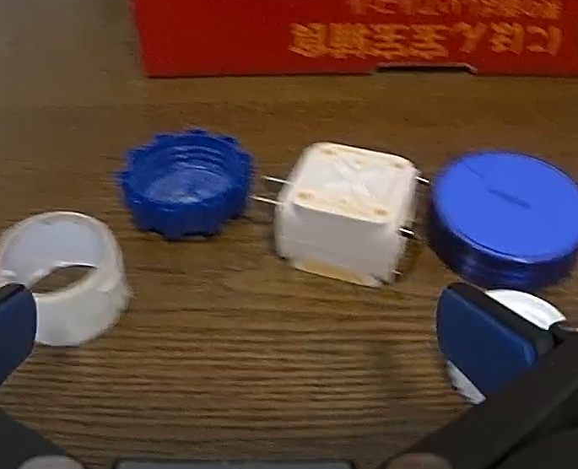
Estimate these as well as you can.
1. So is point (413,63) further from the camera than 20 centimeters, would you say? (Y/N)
Y
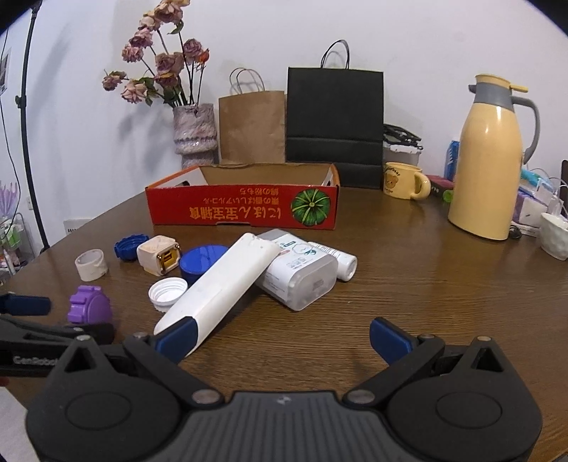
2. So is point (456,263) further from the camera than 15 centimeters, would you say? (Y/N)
Y
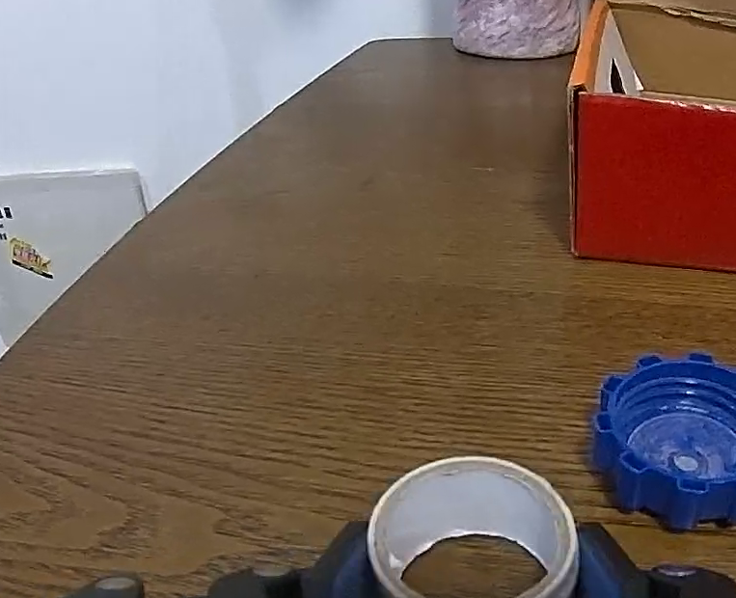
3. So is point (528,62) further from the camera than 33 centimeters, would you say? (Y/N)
Y
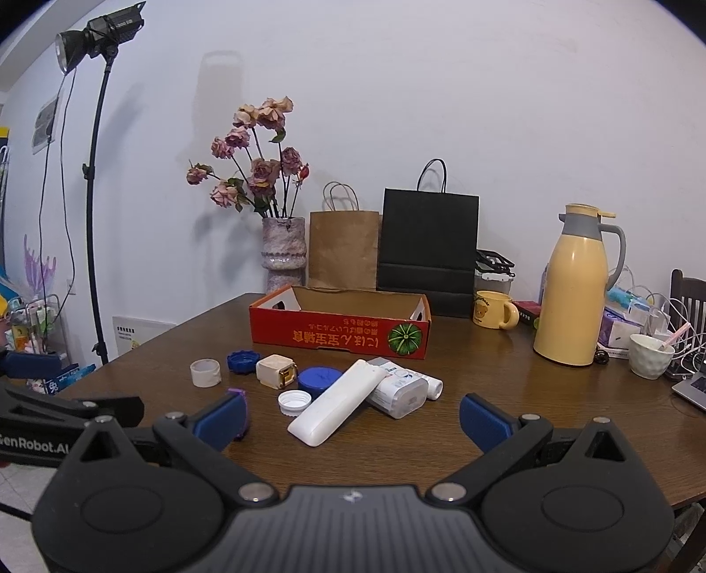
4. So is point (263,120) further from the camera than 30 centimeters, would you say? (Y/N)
Y
